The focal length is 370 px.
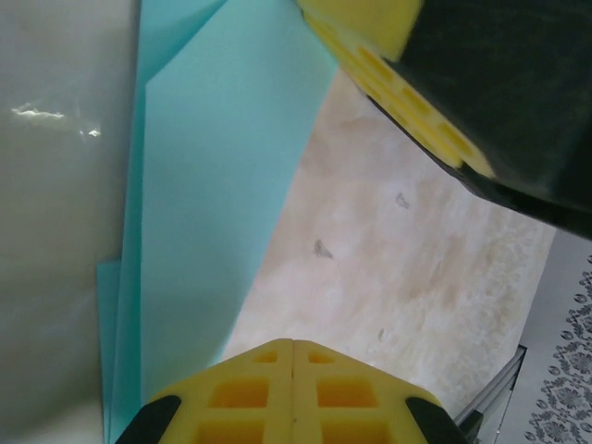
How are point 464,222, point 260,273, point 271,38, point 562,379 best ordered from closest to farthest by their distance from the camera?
point 271,38
point 260,273
point 464,222
point 562,379

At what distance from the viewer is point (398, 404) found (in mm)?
61

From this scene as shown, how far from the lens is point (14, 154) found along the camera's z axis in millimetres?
63

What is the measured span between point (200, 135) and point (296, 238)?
0.049 metres

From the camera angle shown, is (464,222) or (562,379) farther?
(562,379)

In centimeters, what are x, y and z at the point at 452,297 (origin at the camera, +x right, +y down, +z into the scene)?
(11.2, 5.0, 25.0)

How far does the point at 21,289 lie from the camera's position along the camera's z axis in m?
0.069

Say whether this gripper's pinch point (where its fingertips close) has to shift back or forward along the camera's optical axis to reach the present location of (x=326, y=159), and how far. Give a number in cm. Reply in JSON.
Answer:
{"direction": "forward", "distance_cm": 2.6}

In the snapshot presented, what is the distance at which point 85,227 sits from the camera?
0.074 m

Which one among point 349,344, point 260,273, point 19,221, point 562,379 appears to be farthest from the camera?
point 562,379

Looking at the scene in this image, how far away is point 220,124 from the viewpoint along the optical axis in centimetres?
8.8

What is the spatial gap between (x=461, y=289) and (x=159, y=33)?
0.251m

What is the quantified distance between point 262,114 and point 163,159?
30 mm

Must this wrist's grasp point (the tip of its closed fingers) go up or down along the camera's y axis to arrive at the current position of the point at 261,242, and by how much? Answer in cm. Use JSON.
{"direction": "up", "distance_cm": 2.9}

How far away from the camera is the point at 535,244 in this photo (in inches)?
15.86

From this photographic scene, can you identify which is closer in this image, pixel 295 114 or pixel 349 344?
pixel 295 114

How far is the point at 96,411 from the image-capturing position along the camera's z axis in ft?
0.286

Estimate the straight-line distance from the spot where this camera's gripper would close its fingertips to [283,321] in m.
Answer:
0.034

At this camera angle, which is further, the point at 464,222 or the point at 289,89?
the point at 464,222

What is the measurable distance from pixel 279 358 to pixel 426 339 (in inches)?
7.35

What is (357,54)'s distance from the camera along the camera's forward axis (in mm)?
79

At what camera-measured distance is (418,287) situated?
20.3 centimetres

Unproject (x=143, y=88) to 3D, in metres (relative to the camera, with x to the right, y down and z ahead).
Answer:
(-0.030, -0.028, 0.073)

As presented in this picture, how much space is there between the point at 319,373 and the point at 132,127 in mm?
62

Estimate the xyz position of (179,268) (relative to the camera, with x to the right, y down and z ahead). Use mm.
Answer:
(-28, 11, 92)

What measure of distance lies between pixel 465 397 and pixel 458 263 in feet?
0.682

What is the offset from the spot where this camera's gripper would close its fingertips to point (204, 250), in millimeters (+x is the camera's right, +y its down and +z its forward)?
(-23, -28, 2)
